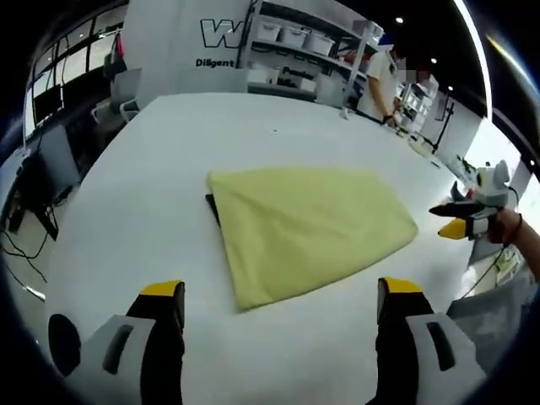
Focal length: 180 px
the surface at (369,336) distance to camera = 14 centimetres
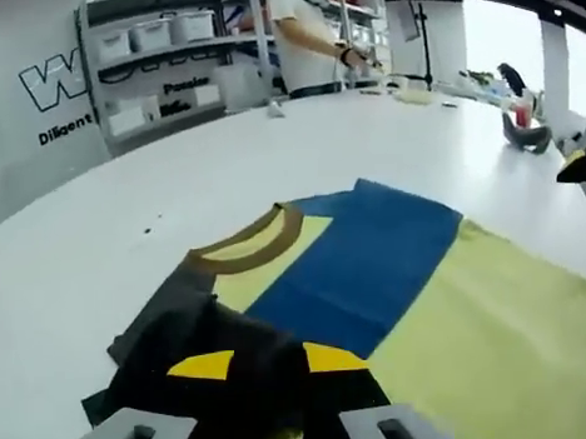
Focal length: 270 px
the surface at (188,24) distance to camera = 149 centimetres
